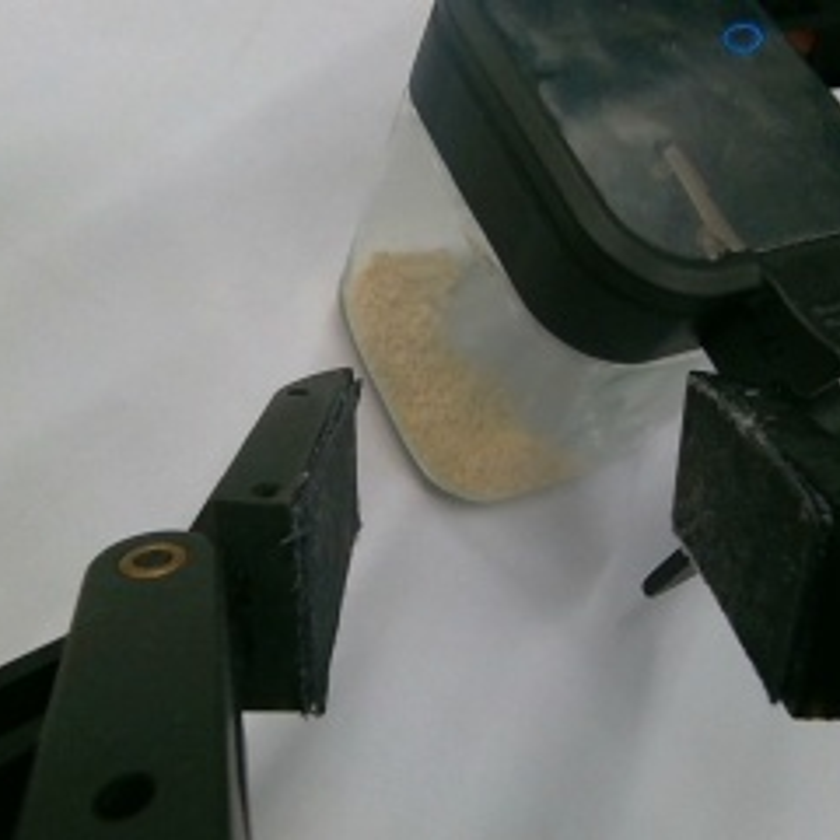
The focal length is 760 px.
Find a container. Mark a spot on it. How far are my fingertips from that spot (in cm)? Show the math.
Where the fingertips would meet: at (512, 433), depth ≈ 11.2 cm
Container: at (628, 148), depth ≈ 11.6 cm
Ahead = object depth − fingertip depth = 11.6 − 11.2 = 0.4 cm
Right of the fingertips ≈ 1.8 cm
Down from the fingertips ≈ -4.4 cm
Straight-line distance = √(ahead² + right² + down²) = √(0.4² + 1.8² + (-4.4)²) = 4.8 cm
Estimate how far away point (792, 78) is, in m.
0.138
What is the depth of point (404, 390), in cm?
17.1
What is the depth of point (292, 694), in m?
0.077
